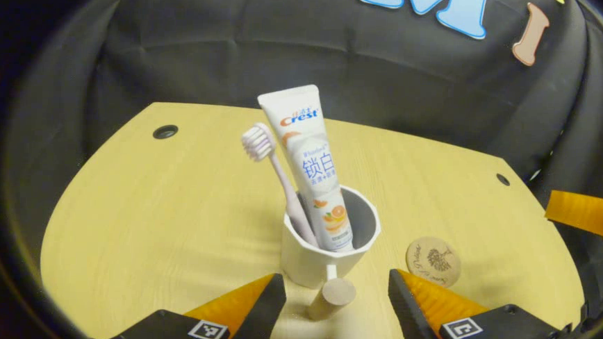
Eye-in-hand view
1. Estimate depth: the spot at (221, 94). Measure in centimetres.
54.9 cm
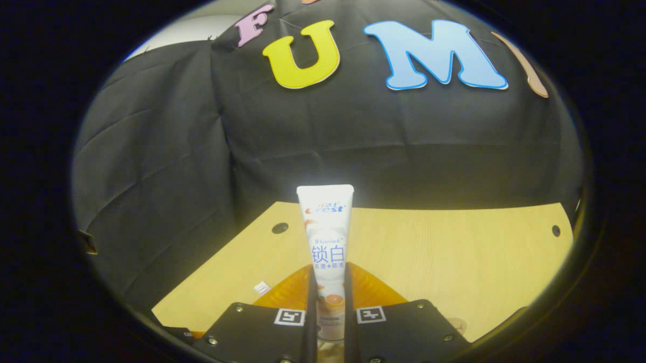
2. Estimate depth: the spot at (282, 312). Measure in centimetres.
6.1 cm
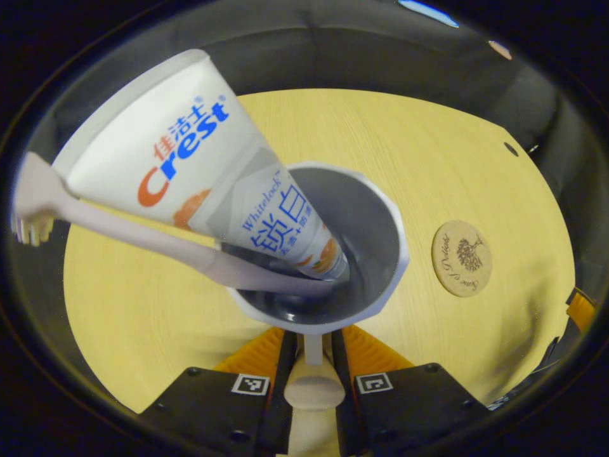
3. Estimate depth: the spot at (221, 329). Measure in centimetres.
15.0 cm
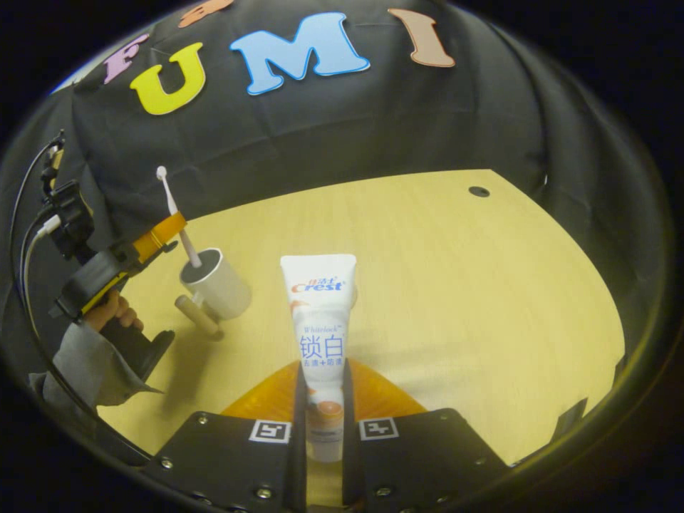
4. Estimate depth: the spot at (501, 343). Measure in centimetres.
21.0 cm
